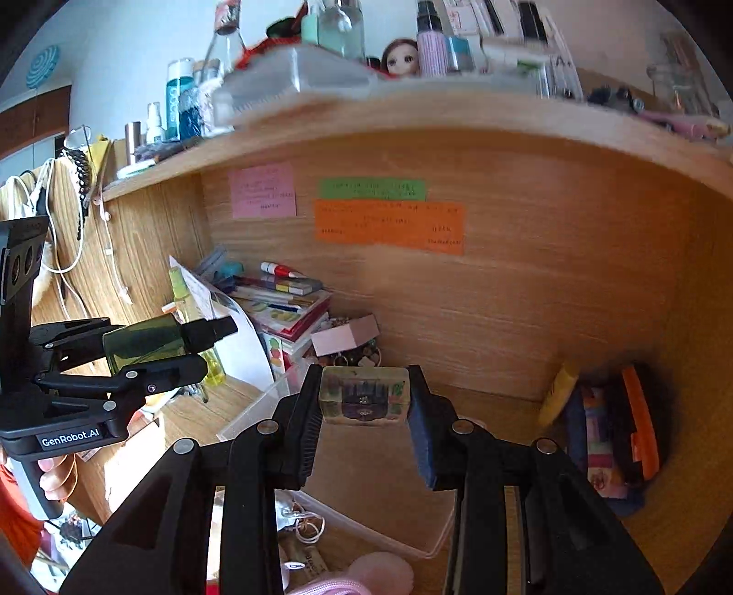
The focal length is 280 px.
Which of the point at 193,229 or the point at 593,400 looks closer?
the point at 593,400

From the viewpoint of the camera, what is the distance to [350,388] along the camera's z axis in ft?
0.338

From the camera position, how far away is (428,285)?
362mm

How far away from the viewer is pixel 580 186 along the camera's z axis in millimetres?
215

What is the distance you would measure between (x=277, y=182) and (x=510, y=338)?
0.399m

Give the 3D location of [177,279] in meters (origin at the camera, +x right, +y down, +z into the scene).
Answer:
(-0.268, -0.036, 0.348)

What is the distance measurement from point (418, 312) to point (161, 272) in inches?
17.41

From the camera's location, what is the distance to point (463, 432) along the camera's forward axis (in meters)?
0.072

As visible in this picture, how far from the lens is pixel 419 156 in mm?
284

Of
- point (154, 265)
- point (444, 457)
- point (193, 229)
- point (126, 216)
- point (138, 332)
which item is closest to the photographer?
point (444, 457)

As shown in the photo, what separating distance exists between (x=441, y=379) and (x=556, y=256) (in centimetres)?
25.1

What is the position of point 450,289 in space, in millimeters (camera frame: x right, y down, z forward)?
(113, -18, 350)

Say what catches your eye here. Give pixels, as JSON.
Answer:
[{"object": "small clear block", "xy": [364, 396]}]

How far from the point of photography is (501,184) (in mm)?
260

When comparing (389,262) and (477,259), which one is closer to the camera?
(477,259)

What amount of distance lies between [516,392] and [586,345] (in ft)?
0.425

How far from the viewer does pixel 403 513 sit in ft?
0.812

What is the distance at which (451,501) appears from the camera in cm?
25.3
